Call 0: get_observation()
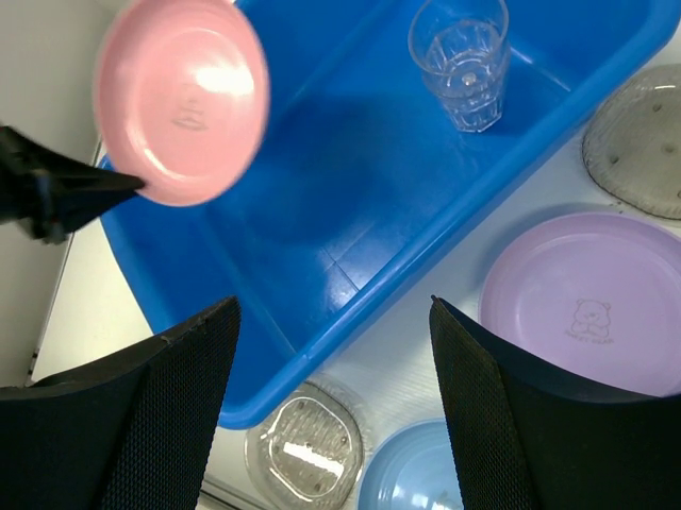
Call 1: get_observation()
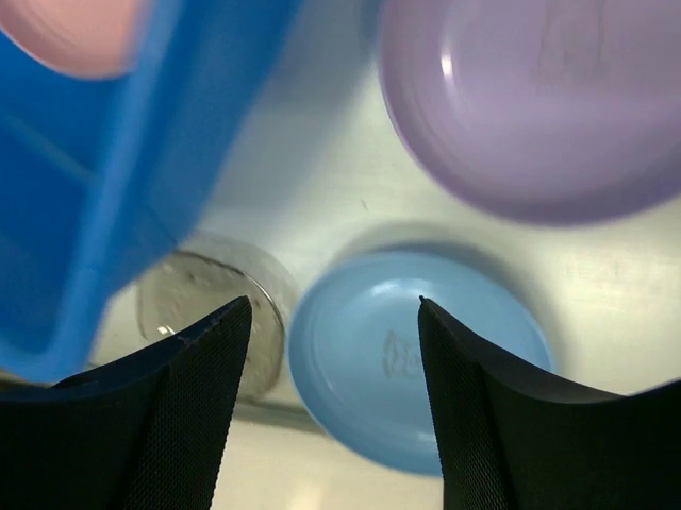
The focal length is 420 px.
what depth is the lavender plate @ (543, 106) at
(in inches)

Somewhere near 9.2 inches.

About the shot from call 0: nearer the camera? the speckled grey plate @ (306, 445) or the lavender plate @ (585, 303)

The lavender plate is the nearer one.

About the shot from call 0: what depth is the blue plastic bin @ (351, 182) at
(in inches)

20.4 inches from the camera.

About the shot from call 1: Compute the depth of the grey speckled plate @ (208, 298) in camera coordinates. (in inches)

Somewhere near 14.7 inches.

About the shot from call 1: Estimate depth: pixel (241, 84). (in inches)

Around 9.6 inches.

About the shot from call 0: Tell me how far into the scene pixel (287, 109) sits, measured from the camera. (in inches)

Roughly 22.9 inches.

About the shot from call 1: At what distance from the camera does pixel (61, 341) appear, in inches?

Somewhere near 8.7 inches.

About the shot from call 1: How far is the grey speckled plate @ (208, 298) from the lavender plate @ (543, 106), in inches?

About 11.8 inches apart.

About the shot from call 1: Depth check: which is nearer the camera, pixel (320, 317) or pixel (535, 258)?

Pixel (535, 258), I think.

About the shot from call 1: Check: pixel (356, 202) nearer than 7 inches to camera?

no

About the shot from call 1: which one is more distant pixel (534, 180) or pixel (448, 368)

Pixel (534, 180) is deeper.

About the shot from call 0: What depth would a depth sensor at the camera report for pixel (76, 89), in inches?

It's roughly 30.2 inches from the lens.

